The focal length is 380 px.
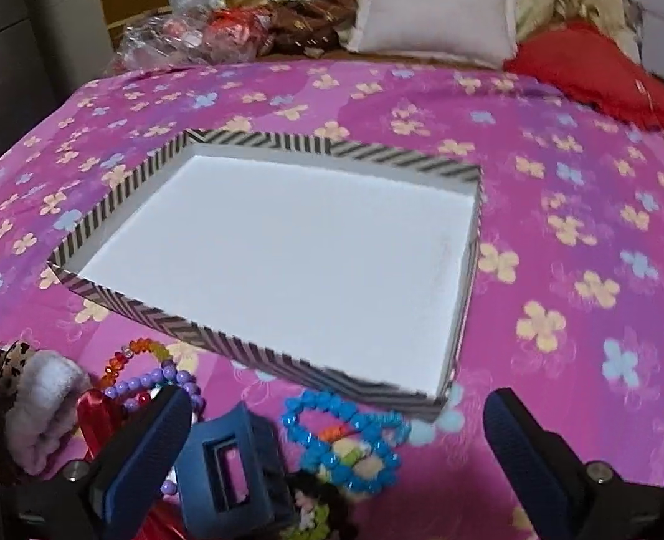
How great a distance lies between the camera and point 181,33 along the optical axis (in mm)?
844

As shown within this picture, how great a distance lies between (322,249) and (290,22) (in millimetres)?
779

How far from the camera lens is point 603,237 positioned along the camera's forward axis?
296 mm

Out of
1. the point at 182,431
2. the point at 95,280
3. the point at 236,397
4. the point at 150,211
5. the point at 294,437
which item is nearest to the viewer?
the point at 182,431

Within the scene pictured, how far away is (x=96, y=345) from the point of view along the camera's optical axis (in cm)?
25.0

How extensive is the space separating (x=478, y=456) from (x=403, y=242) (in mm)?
173

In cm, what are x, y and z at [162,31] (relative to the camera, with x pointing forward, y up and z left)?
(83.3, 66.6, 46.8)

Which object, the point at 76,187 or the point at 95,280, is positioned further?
the point at 76,187

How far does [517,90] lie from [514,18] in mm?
441

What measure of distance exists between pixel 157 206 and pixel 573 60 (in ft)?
2.54

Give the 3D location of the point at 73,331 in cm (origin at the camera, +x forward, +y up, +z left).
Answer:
(26.0, -4.9, 21.3)

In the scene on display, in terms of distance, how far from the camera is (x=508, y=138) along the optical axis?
42.6 cm

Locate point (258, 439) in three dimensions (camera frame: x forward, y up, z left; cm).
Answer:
(16.8, -8.1, 3.6)

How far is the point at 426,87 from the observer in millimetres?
480

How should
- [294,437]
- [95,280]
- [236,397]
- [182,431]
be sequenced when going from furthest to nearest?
[95,280] > [236,397] > [294,437] > [182,431]

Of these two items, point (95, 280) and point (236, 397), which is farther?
point (95, 280)

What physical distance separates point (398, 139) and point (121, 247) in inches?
12.68

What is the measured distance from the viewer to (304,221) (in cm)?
32.6

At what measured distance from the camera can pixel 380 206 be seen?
33.2cm

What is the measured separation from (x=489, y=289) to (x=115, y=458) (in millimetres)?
257

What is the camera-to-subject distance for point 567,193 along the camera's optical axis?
343 mm

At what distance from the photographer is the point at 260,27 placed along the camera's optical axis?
82.9 cm

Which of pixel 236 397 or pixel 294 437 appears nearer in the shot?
pixel 294 437
